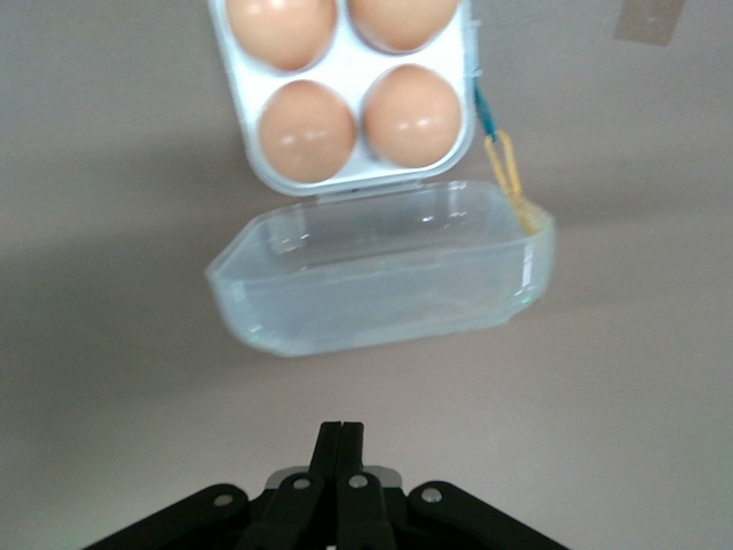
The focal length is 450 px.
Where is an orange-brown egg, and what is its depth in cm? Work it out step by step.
Position in the image: (411, 116)
Edges: (376, 153), (447, 82)
Span in pixels = sqrt((447 - 376)^2 + (153 - 82)^2) = 100 px
Physical span ≈ 4.0 cm
Depth = focal length * physical span / span in pixels = 450 * 4.0 / 100 = 18.0 cm
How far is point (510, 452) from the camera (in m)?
0.341
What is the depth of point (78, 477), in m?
0.327
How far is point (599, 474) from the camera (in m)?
0.359
